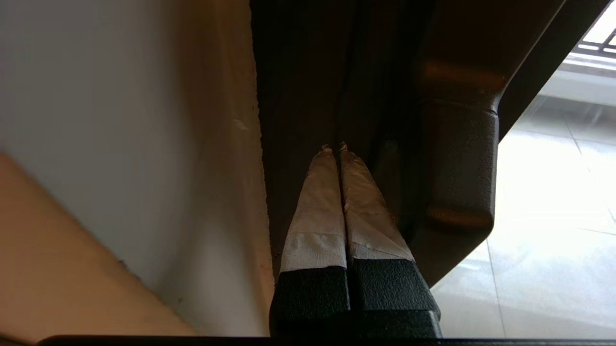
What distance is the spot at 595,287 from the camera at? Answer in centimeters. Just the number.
134.2
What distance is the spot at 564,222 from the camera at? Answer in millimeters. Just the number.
1521
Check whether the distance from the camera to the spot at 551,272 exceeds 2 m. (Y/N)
N
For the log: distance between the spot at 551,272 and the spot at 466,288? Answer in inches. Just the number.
16.7
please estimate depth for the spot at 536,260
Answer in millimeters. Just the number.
1400
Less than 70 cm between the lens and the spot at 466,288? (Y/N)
N
